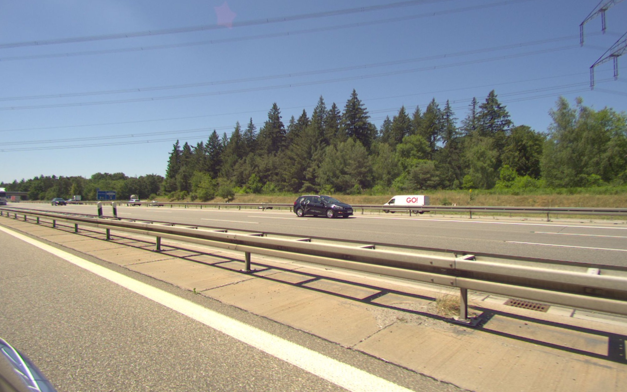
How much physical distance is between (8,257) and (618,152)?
218 ft

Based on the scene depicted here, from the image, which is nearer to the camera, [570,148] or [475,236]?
[475,236]

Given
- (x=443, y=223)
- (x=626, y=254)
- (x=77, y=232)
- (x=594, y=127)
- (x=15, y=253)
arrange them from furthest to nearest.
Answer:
(x=594, y=127) → (x=443, y=223) → (x=77, y=232) → (x=15, y=253) → (x=626, y=254)

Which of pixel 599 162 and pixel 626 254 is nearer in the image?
pixel 626 254

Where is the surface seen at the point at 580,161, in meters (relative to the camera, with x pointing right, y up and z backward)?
(40.42, 5.05, -54.31)

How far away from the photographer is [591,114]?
53085mm

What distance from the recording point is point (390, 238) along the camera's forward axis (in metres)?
11.9

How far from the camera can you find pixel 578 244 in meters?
9.92

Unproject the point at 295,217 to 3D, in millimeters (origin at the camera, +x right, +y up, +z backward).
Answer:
(-1257, -1433, -23844)

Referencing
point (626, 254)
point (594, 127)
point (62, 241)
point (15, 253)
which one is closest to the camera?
point (626, 254)

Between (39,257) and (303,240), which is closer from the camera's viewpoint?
(39,257)

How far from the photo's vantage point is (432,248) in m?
9.37

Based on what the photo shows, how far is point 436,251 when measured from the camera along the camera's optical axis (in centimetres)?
900

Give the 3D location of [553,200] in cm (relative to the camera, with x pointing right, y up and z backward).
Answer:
(3199, -57, -4780)

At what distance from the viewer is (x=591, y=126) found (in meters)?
53.0

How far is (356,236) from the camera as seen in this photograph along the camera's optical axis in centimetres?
1236

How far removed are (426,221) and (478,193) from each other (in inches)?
1721

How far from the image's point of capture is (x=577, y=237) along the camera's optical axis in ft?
38.7

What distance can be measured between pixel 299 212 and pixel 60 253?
16.2 meters

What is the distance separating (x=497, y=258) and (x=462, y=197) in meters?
53.2

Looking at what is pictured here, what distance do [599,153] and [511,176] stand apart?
2025 centimetres

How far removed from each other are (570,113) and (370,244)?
59.8m

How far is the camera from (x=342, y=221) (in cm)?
2021
